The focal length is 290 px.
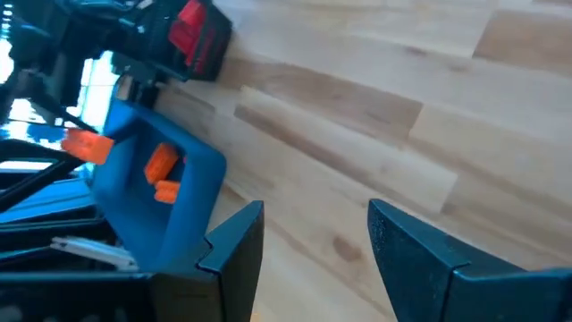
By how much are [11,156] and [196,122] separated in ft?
0.70

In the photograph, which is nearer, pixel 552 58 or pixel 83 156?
pixel 552 58

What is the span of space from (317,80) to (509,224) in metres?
0.21

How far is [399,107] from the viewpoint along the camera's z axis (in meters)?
0.26

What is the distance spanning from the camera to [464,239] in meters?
0.22

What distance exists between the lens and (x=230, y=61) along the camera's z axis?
0.41 meters

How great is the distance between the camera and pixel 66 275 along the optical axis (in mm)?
35

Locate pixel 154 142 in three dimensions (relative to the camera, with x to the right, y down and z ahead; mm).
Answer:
(-243, -33, 512)

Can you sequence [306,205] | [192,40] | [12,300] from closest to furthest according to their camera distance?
[12,300] < [306,205] < [192,40]

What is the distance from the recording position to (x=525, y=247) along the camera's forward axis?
0.20m

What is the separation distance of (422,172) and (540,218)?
0.270 feet

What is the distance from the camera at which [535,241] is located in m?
0.20

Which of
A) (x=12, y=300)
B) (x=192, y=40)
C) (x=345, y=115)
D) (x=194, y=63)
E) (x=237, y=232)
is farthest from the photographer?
(x=192, y=40)

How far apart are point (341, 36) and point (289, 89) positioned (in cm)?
8.2

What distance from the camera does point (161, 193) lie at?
0.44 metres

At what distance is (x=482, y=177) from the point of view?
8.58 inches

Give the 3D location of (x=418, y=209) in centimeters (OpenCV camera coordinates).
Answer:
(10.7, 4.1, 24.4)

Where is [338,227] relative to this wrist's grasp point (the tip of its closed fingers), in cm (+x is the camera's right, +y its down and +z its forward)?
(3.6, 4.7, 17.8)

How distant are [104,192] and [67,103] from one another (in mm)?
244

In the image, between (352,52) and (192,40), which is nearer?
(352,52)

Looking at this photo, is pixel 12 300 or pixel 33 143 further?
pixel 33 143

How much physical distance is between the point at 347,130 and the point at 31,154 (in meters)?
0.34

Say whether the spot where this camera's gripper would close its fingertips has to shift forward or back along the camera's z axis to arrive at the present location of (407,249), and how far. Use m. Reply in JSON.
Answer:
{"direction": "back", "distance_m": 0.033}

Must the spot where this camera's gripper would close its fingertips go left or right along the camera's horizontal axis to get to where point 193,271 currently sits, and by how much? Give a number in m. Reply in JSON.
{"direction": "left", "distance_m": 0.030}

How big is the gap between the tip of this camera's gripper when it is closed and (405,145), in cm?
17.4

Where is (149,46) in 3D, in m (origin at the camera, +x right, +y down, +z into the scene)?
(-0.234, -0.189, 0.476)

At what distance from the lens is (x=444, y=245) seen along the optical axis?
0.07 m
